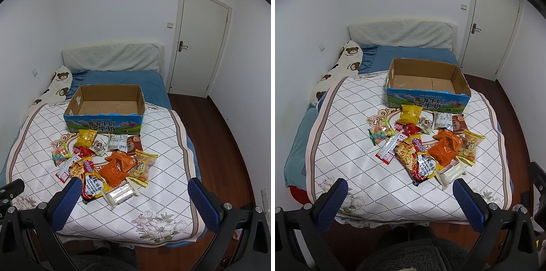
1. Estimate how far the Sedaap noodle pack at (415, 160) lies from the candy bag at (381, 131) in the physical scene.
16.1cm
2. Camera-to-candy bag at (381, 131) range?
44.9cm
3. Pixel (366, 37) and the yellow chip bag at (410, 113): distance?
171.9cm
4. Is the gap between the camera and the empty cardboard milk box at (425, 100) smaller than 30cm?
no
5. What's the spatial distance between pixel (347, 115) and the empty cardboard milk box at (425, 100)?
29.8cm
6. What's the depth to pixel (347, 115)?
44.0cm
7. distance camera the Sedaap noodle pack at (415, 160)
39.8cm
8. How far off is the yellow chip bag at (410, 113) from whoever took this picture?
45.4cm
